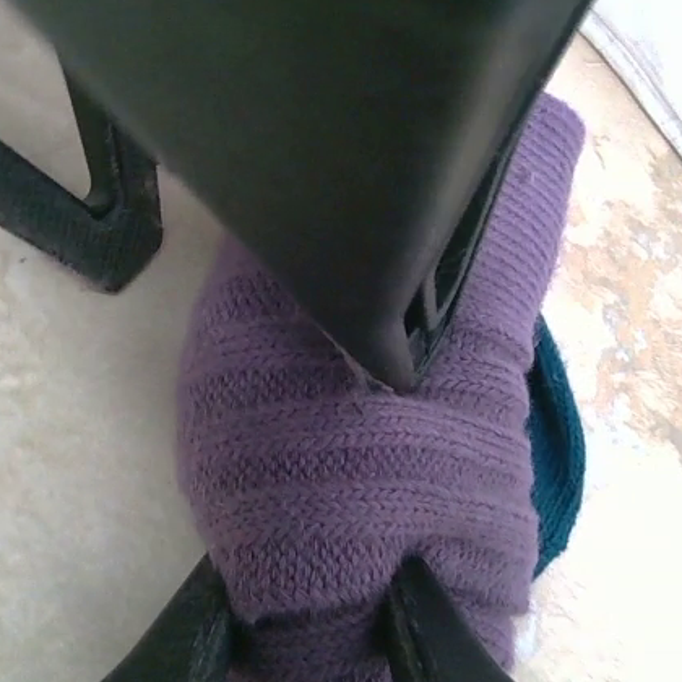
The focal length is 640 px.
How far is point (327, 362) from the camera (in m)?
0.08
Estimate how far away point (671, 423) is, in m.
0.17
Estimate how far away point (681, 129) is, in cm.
19.9
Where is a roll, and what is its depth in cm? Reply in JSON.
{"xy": [356, 453], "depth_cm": 7.5}
